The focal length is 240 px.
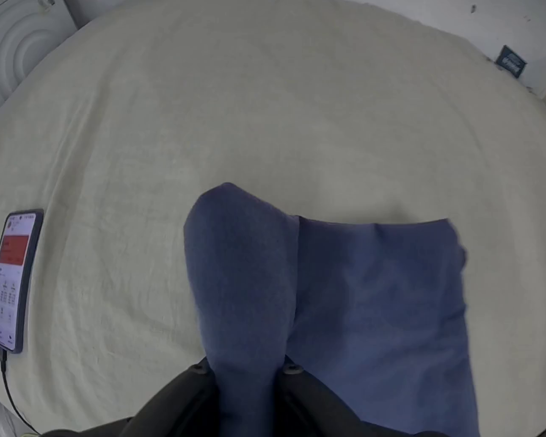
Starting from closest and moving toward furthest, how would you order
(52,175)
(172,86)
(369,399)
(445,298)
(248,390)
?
1. (248,390)
2. (369,399)
3. (445,298)
4. (52,175)
5. (172,86)

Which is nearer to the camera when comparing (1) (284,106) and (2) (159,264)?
(2) (159,264)

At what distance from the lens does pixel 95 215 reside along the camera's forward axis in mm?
188

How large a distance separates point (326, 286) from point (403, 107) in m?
0.269

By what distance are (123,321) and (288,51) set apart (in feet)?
1.325

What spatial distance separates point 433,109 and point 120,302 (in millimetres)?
449

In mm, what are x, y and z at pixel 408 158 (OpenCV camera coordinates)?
(151, -70, 240)

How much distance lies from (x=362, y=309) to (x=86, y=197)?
0.898 feet

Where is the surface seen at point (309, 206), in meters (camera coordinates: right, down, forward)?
(0.031, -0.010, 0.206)

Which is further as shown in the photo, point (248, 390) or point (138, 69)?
point (138, 69)

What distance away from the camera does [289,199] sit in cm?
20.8

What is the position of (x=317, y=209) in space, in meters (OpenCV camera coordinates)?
(0.039, -0.008, 0.206)

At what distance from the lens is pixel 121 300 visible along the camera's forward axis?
159 millimetres

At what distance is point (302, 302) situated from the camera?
163mm

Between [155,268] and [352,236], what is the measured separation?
0.158 meters

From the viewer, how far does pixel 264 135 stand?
0.775 ft

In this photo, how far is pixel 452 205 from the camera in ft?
0.728

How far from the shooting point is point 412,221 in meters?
0.209

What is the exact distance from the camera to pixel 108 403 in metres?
0.122

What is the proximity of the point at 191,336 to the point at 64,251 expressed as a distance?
0.153m

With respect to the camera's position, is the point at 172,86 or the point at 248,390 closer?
the point at 248,390

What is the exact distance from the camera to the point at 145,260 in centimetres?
17.5

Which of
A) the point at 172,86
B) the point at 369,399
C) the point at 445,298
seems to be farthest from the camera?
the point at 172,86
